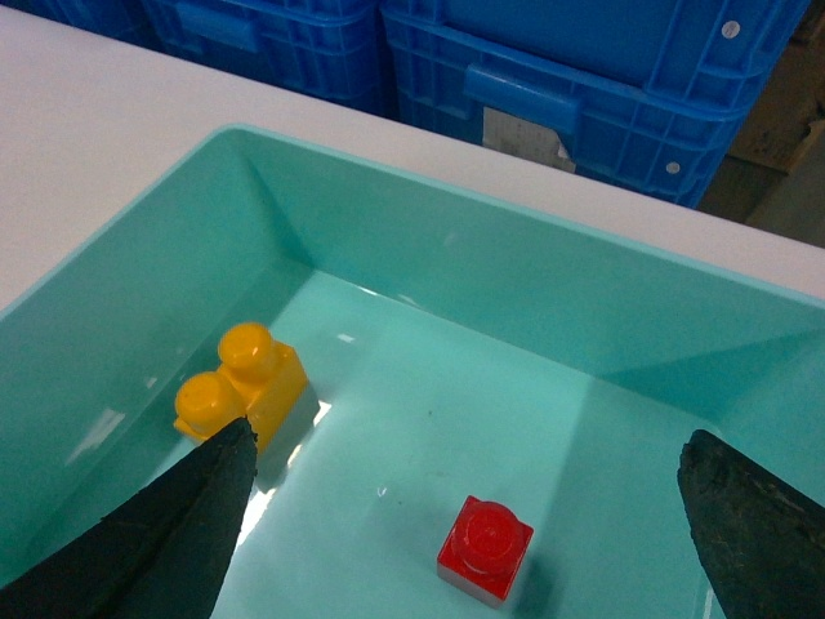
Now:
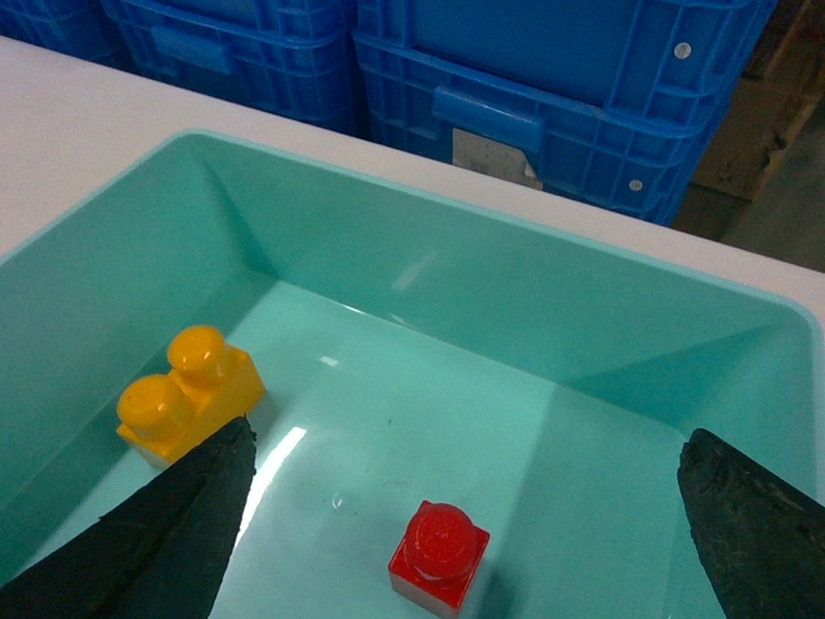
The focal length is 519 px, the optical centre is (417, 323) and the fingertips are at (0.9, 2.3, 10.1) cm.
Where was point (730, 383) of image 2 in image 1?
[771, 385]
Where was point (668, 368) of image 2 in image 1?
[708, 366]
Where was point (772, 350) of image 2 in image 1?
[816, 354]
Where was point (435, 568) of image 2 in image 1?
[483, 563]
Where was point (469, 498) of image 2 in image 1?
[509, 490]
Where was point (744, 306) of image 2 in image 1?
[792, 312]
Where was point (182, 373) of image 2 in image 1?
[232, 369]
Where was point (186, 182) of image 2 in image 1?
[225, 175]
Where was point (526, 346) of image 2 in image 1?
[563, 340]
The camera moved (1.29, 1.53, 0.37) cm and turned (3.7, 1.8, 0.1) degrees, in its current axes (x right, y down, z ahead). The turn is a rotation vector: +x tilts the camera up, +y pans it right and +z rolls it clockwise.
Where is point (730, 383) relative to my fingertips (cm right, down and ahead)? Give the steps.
Match in image 1: (771, 385)
Lens distortion: small
With the camera's turn undone = (771, 385) rotated by (-3.7, -1.8, -0.1) degrees = (751, 417)
Shift in y = 417 − 383 = 34 px
Pixels from centre = 417 − 323 = 94 px
Depth = (focal length × move down − pixels from centre × move ahead) ÷ shift = (519 × 1.53 − 94 × 0.37) ÷ 34 = (794.07 − 34.78) ÷ 34 = 759.29 ÷ 34 = 22.3 cm
Right of the camera ≈ 13.6 cm
Down from the camera ≈ 2.6 cm
Offset = (right, down, depth) − fingertips = (13.6, 2.6, 22.3) − (0.9, 2.3, 10.1) = (12.7, 0.3, 12.2) cm
Is that point where the fingertips would close? no
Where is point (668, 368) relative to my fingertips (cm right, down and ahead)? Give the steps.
Match in image 1: (708, 366)
Lens distortion: small
With the camera's turn undone = (708, 366) rotated by (-3.7, -1.8, -0.1) degrees = (689, 398)
Shift in y = 398 − 368 = 30 px
Pixels from centre = 398 − 323 = 75 px
Depth = (focal length × move down − pixels from centre × move ahead) ÷ shift = (519 × 1.53 − 75 × 0.37) ÷ 30 = (794.07 − 27.75) ÷ 30 = 766.32 ÷ 30 = 25.5 cm
Right of the camera = (x − centre x) × depth ÷ focal length = (668 − 417) × 25.5 ÷ 519 = 12.3 cm
Down from the camera = (y − centre y) × depth ÷ focal length = (368 − 323) × 25.5 ÷ 519 = 2.2 cm
Offset = (right, down, depth) − fingertips = (12.3, 2.2, 25.5) − (0.9, 2.3, 10.1) = (11.4, -0.1, 15.4) cm
Is that point where the fingertips would close? no
